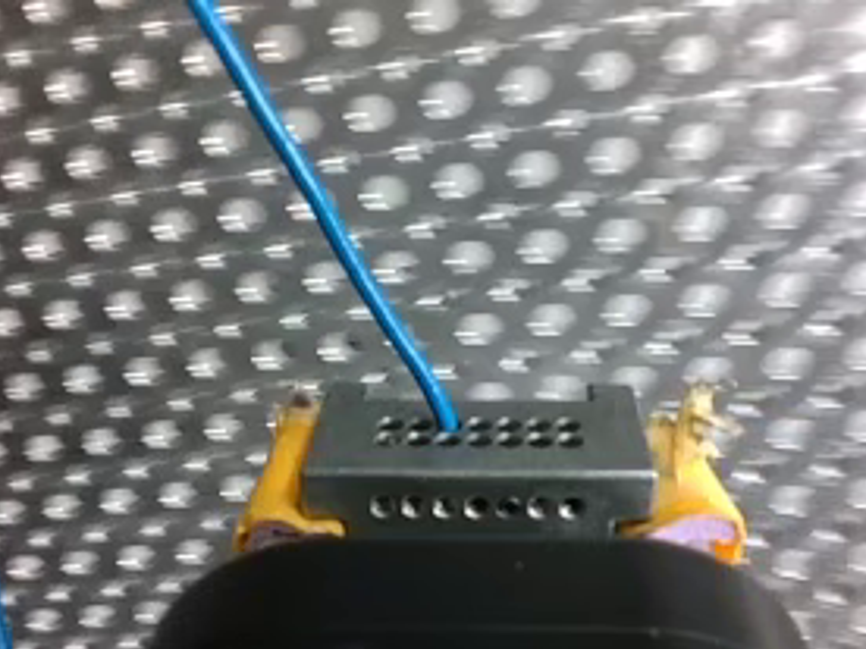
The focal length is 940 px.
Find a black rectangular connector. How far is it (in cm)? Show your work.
Location: (544, 471)
Edges: (305, 462), (651, 462)
Size in pixels = 651 - 305 = 346 px
Physical size ~ 4.3 cm
Depth = focal length * physical size / size in pixels = 940 * 4.3 / 346 = 11.7 cm
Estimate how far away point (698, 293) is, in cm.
24.2
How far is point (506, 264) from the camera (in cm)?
24.7
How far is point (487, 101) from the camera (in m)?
0.234
